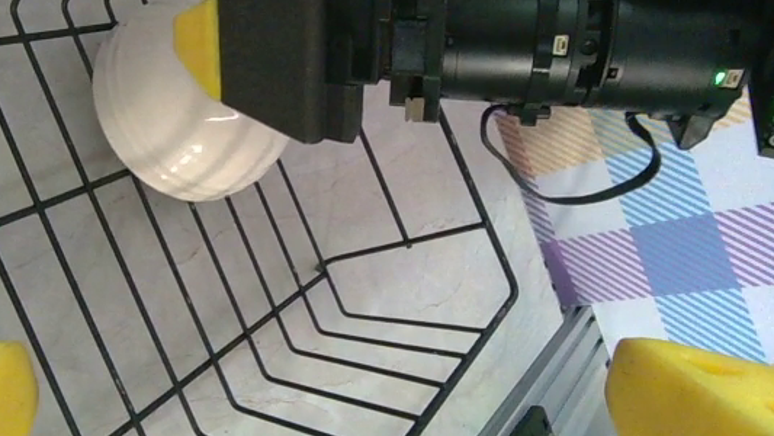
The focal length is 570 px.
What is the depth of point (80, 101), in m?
0.31
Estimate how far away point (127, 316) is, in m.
0.30
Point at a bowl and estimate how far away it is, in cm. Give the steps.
Position in the image: (196, 150)
Endpoints: (125, 25), (231, 193)
Span in pixels = sqrt((231 - 125)**2 + (193 - 25)**2) = 199 px
True span ~ 9.8 cm
Distance from the camera = focal length * true span / span in pixels = 570 * 9.8 / 199 = 28.1 cm
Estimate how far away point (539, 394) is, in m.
0.57
